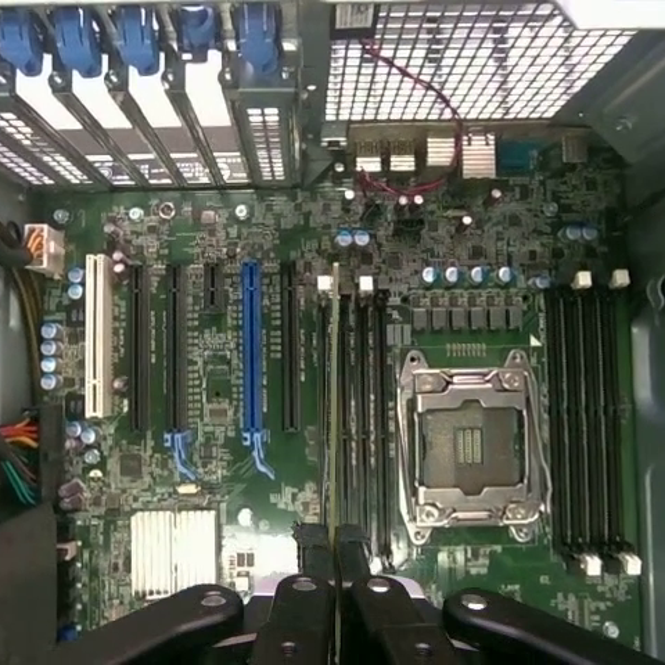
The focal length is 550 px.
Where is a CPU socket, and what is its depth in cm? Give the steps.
Pixel: (471, 460)
Edges: (471, 368), (475, 525)
Apparent size = √((475 - 471)² + (525 - 368)²) = 157 px
Actual size ≈ 8.3 cm
Distance from the camera = focal length × actual size / apparent size = 550 × 8.3 / 157 = 29.1 cm
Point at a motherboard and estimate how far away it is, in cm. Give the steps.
Pixel: (467, 301)
Edges: (67, 419), (630, 397)
Apparent size = √((630 - 67)² + (419 - 397)²) = 563 px
Actual size ≈ 30.5 cm
Distance from the camera = focal length × actual size / apparent size = 550 × 30.5 / 563 = 29.8 cm
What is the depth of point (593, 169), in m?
0.303
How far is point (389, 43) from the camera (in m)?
0.198
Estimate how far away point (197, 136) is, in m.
0.235
